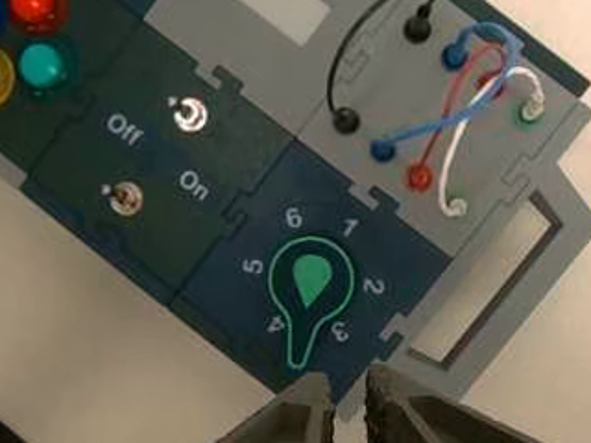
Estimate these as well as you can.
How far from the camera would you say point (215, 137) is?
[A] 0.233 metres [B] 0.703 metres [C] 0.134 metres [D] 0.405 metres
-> D
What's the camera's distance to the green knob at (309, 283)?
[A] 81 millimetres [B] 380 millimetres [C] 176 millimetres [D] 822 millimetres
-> B
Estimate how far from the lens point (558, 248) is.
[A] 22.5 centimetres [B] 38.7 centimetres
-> B
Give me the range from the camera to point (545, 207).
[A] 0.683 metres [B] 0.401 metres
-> B
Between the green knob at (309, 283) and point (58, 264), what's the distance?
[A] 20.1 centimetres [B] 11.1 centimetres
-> A
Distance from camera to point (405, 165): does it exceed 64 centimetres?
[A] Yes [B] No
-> B
